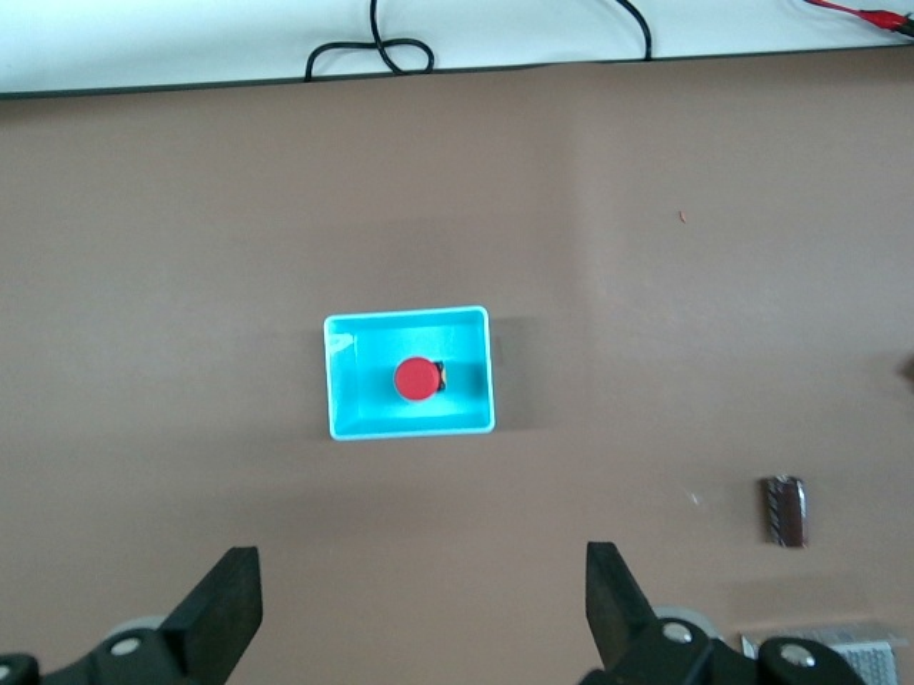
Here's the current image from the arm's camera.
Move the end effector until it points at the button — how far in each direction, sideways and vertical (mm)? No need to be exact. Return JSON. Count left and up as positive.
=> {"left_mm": 27, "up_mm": 11}
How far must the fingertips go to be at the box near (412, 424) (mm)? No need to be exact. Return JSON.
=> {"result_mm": 351}
